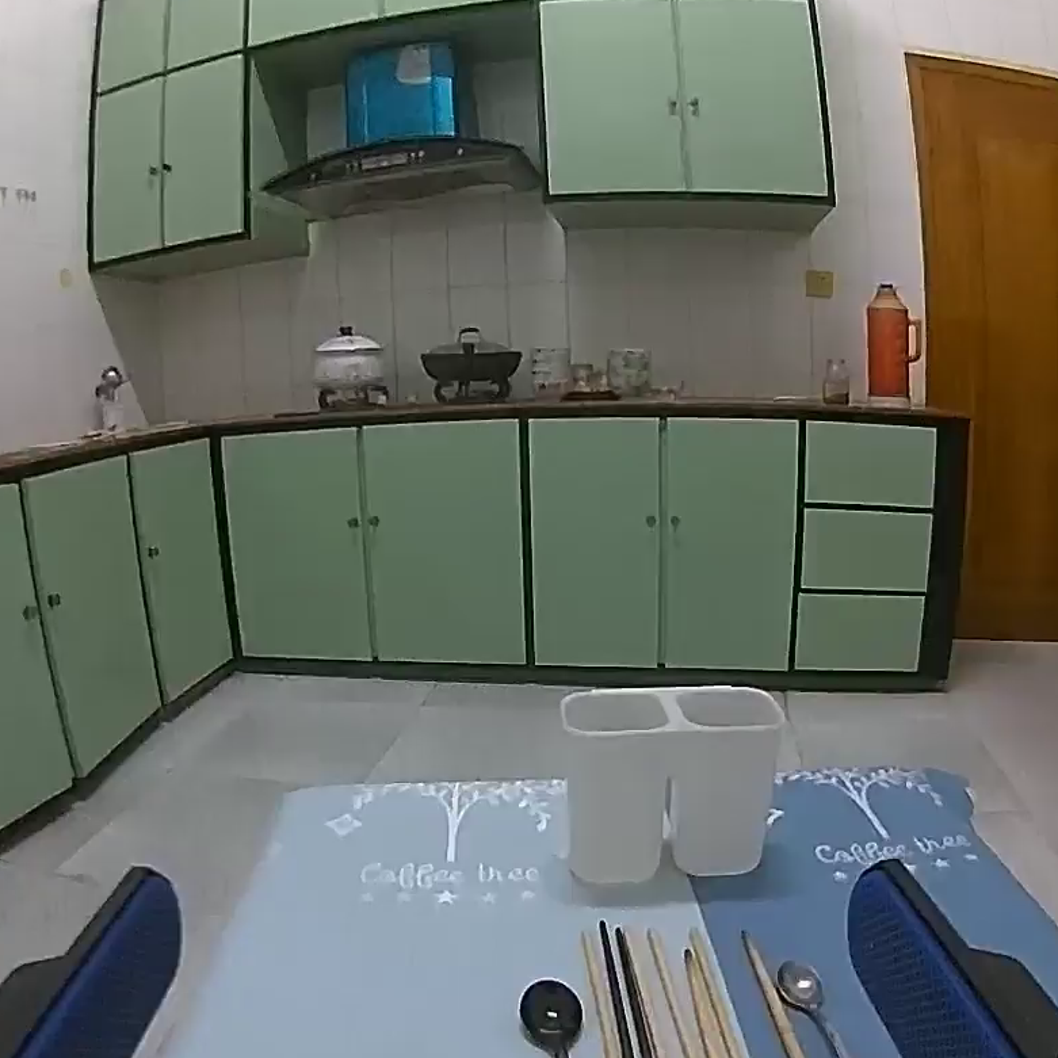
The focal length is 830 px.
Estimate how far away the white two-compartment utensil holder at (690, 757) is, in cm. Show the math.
True size: about 14.3 cm
Edges: (567, 789), (772, 781)
Size in pixels = sqrt((772 - 567)^2 + (789 - 781)^2) = 205 px
Distance from the camera = focal length * true size / size in pixels = 830 * 14.3 / 205 = 57.9 cm
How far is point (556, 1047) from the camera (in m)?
0.417
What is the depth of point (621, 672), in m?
2.329
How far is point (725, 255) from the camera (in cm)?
241.4
